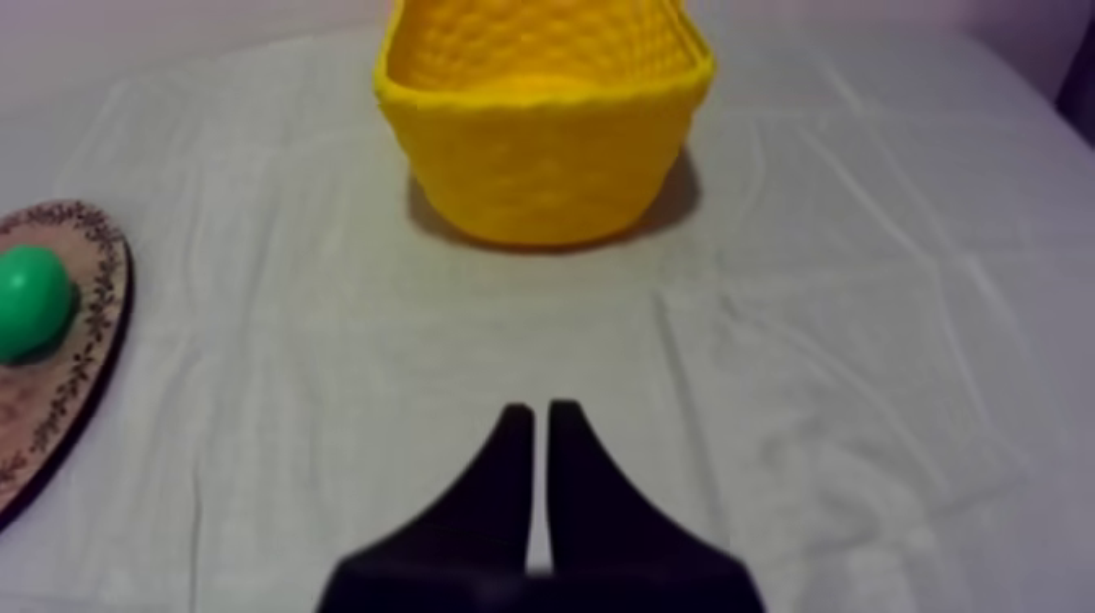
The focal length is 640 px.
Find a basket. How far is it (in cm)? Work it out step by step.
Pixel: (546, 155)
Endpoints: (390, 123), (690, 123)
Apparent size = 690 − 390 = 300 px
Actual size ≈ 15.2 cm
Depth = focal length × actual size / apparent size = 640 × 15.2 / 300 = 32.4 cm
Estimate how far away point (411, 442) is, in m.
0.279
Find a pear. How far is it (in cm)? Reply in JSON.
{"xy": [31, 300], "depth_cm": 27.4}
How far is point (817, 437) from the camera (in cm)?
28.3
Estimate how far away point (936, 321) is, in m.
0.330
